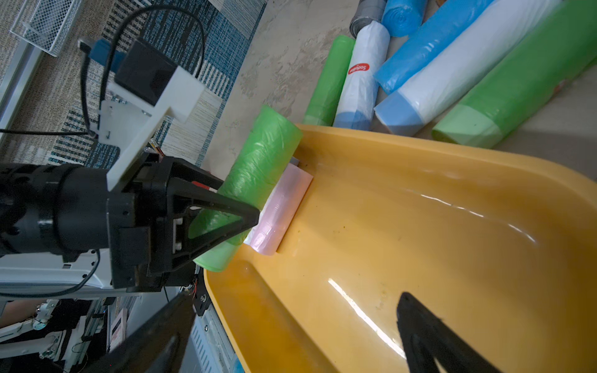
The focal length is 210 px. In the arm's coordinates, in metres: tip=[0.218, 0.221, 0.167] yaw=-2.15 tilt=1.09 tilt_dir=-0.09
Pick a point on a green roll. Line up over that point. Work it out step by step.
Green roll: at (504, 92)
Going straight down, the gripper lands at: (404, 297)
Error right in the image ≈ 0.113 m
Error up in the image ≈ 0.136 m
Image right, in the arm's axes = (cos(yaw), sin(yaw)) = (cos(-2.15), sin(-2.15)) = (-0.547, -0.837)
Image up, in the arm's axes = (-sin(yaw), cos(yaw)) = (0.837, -0.547)
Move = error right × image right + error up × image up = 0.113 × (-0.547, -0.837) + 0.136 × (0.837, -0.547) = (0.052, -0.169) m
Target = tip + move = (0.218, 0.221) + (0.052, -0.169) = (0.270, 0.052) m
Length of the move = √(0.052² + (-0.169)²) = 0.177 m
Lined up before moving (within 0.02 m)? 0.177 ≥ 0.02, so no
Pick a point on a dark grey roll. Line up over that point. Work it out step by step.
Dark grey roll: at (370, 16)
Going straight down, the gripper lands at: (404, 297)
Error right in the image ≈ 0.034 m (as if seen from straight overhead; perspective puts the point's pixel left of the landing spot)
Error up in the image ≈ 0.323 m
Image right, in the arm's axes = (cos(yaw), sin(yaw)) = (cos(-2.15), sin(-2.15)) = (-0.547, -0.837)
Image up, in the arm's axes = (-sin(yaw), cos(yaw)) = (0.837, -0.547)
Move = error right × image right + error up × image up = 0.034 × (-0.547, -0.837) + 0.323 × (0.837, -0.547) = (0.252, -0.205) m
Target = tip + move = (0.218, 0.221) + (0.252, -0.205) = (0.470, 0.016) m
Length of the move = √(0.252² + (-0.205)²) = 0.325 m
Lined up before moving (within 0.02 m)? 0.325 ≥ 0.02, so no
